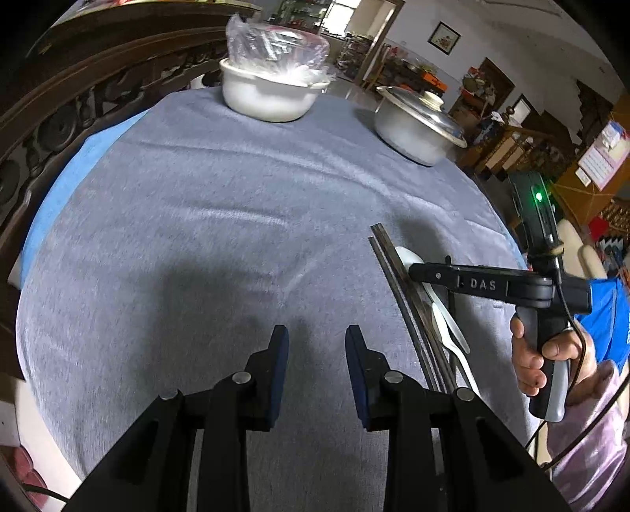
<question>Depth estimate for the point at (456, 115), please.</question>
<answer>I'd estimate 343.7 centimeters.</answer>
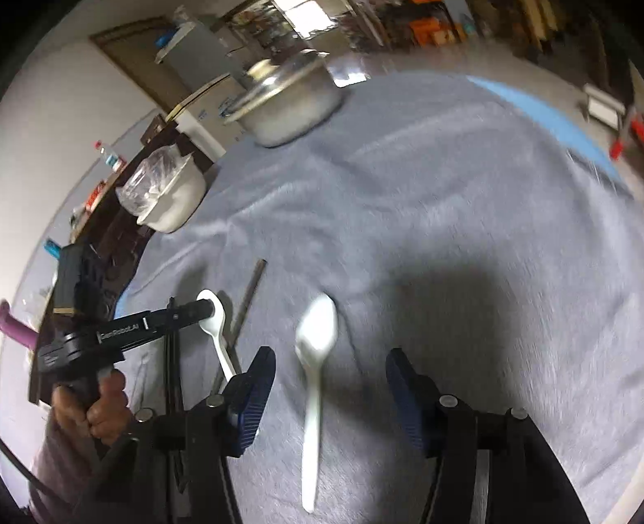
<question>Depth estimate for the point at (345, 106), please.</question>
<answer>I'd estimate 36.8 centimeters.</answer>
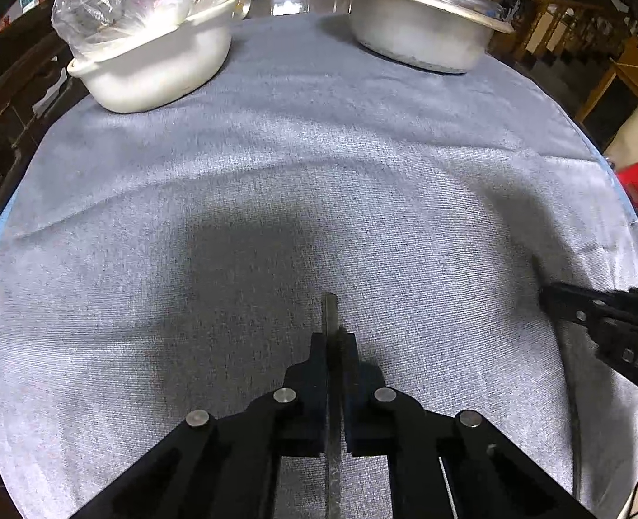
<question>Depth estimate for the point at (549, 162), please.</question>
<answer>I'd estimate 20.5 centimeters.</answer>
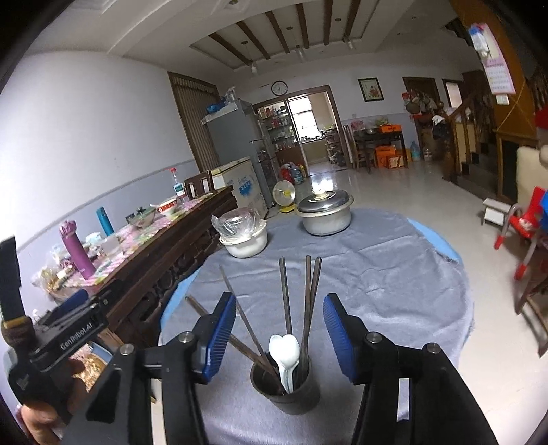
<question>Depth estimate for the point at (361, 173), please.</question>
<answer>I'd estimate 381.1 centimeters.</answer>
